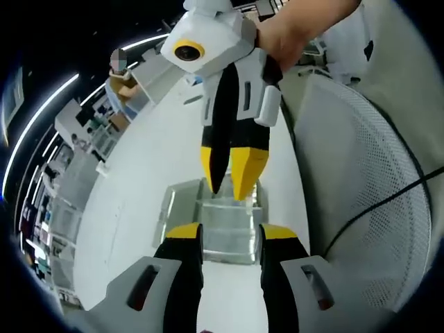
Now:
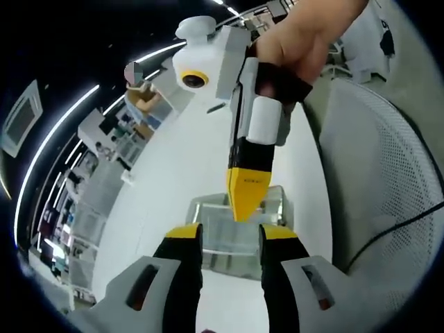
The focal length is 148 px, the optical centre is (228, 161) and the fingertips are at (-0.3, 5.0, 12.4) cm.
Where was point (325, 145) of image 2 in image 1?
[299, 137]
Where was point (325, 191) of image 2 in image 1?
[299, 178]
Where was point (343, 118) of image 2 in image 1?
[317, 111]
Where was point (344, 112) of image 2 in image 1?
[318, 105]
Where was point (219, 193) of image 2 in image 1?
[194, 180]
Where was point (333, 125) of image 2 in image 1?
[306, 117]
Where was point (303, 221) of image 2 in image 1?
[278, 206]
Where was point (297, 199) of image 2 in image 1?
[271, 185]
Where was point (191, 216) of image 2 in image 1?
[167, 204]
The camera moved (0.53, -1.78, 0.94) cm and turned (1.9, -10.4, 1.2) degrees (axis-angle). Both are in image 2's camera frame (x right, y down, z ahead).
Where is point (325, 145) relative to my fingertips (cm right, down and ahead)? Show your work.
Match in image 1: (299, 137)
Lens distortion: too large to triangulate
Depth by eye: about 26.7 cm
Right of the camera: about 20.9 cm
Down from the camera: about -3.4 cm
From the fingertips = (right, down, depth) - fingertips = (20.9, -3.4, 26.7) - (-0.3, 5.0, 12.4) = (21.2, -8.4, 14.3) cm
Between the fingers? no
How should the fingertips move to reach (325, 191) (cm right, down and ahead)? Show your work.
Match in image 1: (299, 178)
Lens distortion: too large to triangulate
Depth by eye: about 22.9 cm
Right of the camera: about 18.2 cm
Down from the camera: about 5.8 cm
From the fingertips = (right, down, depth) - fingertips = (18.2, 5.8, 22.9) - (-0.3, 5.0, 12.4) = (18.5, 0.8, 10.5) cm
Between the fingers? no
